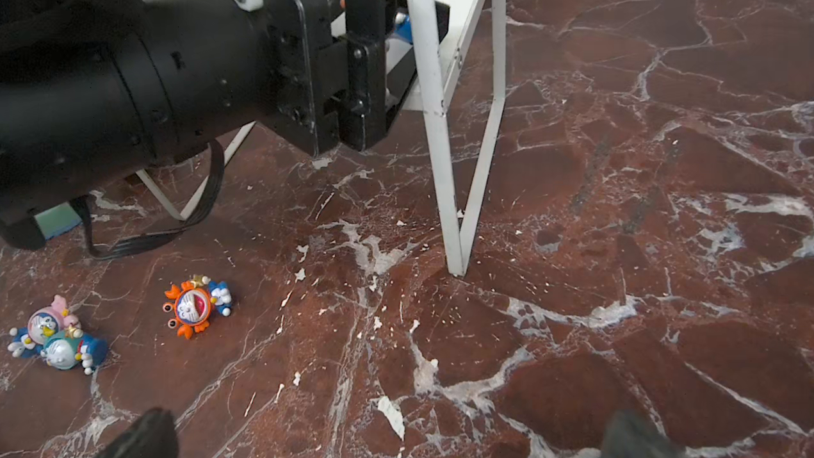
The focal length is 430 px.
**Which way does the teal figurine at column 66, row 350 slide in the picture if it's pulled away from the orange figurine at column 196, row 305, right or left?**
Left.

**After rotating the frame by 180°, which direction from the teal figurine at column 66, row 350, right or left, would you look to find the orange figurine at column 196, row 305?**
Left.

